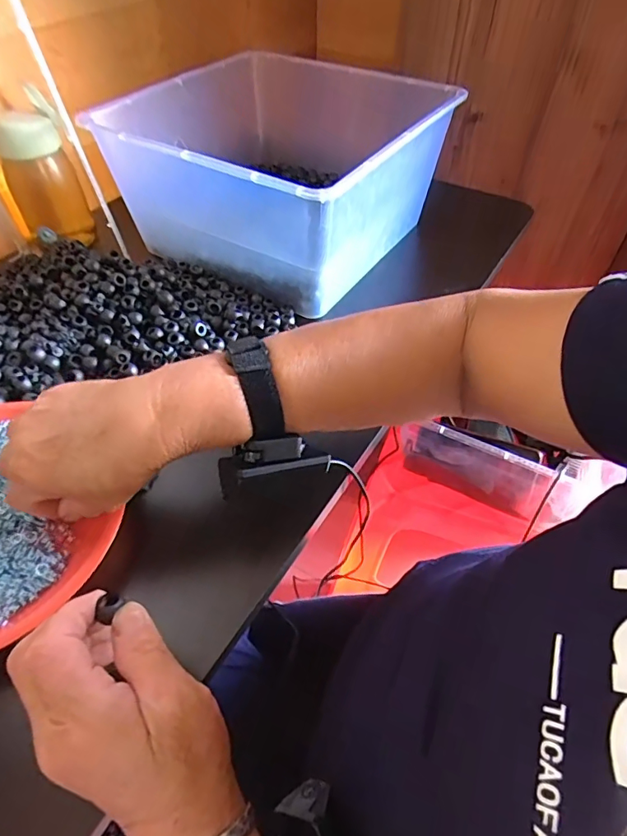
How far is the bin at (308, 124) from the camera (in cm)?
56.5
